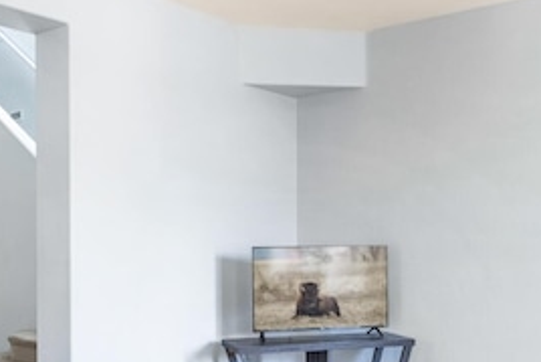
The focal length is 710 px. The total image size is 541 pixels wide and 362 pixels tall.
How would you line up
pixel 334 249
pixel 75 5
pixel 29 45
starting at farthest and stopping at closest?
1. pixel 29 45
2. pixel 334 249
3. pixel 75 5

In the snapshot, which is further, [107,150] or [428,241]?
[428,241]

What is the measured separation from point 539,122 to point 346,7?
4.60 ft

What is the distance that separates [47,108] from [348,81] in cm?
219

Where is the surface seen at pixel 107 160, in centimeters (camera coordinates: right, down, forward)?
(-93, -11, 404)

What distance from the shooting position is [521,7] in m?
4.60

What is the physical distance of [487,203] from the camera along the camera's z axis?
15.2 feet

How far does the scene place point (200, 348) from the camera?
4.61 m

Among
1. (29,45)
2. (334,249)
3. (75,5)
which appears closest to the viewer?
(75,5)

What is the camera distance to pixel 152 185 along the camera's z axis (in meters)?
4.33

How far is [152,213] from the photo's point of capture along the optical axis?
4.31m

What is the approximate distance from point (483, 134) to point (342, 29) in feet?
4.12

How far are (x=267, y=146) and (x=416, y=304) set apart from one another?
1562 millimetres

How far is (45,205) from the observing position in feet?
12.8

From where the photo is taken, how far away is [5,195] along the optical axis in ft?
18.5

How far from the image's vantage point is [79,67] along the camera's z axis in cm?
393

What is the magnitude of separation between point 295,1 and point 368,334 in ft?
7.23

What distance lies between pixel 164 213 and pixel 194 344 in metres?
0.90

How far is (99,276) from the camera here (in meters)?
3.92

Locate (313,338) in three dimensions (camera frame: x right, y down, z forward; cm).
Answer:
(28, 102, 453)

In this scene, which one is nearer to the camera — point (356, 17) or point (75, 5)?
point (75, 5)

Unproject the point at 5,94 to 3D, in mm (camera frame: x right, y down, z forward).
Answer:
(-2246, -722, 6035)

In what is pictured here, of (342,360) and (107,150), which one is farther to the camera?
(342,360)
